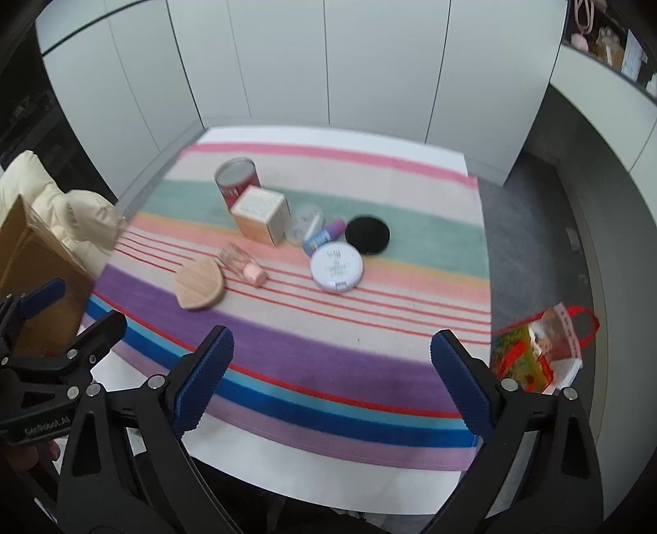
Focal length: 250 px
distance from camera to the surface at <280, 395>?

21.6 centimeters

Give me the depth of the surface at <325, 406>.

21.0 centimeters

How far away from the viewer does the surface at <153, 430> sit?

4.4 centimeters

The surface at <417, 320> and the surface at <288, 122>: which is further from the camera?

The surface at <288, 122>

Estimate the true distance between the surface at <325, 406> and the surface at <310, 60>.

119.2 centimeters

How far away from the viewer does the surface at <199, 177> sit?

38.7 centimeters

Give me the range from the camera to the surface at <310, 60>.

85.0 centimeters

